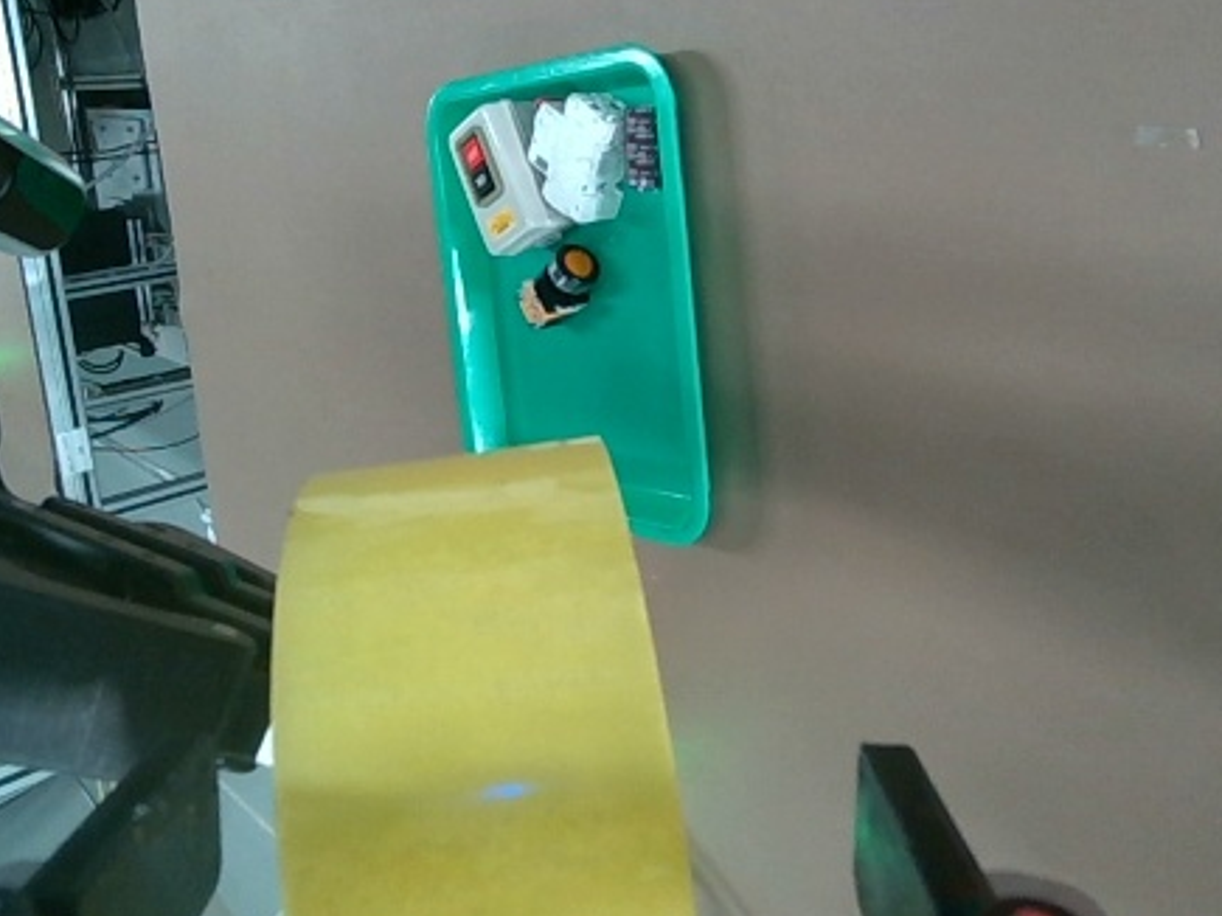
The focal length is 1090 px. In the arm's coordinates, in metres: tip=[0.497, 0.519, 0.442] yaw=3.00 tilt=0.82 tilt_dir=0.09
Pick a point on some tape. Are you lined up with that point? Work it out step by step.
Tape: at (476, 762)
Where the gripper would land, going straight down: (547, 768)
Error right in the picture ≈ 0.000 m
Error up in the picture ≈ 0.007 m
Picture right, in the arm's axes = (cos(yaw), sin(yaw)) = (cos(3.00), sin(3.00)) = (-0.990, 0.141)
Picture up, in the arm's axes = (-sin(yaw), cos(yaw)) = (-0.141, -0.990)
Move = error right × picture right + error up × picture up = 0.000 × (-0.990, 0.141) + 0.007 × (-0.141, -0.990) = (-0.001, -0.007) m
New position = tip + move = (0.497, 0.519) + (-0.001, -0.007) = (0.496, 0.512) m
Length of the move = √((-0.001)² + (-0.007)²) = 0.007 m
Lined up (within 0.02 m)? 0.007 < 0.02, so yes
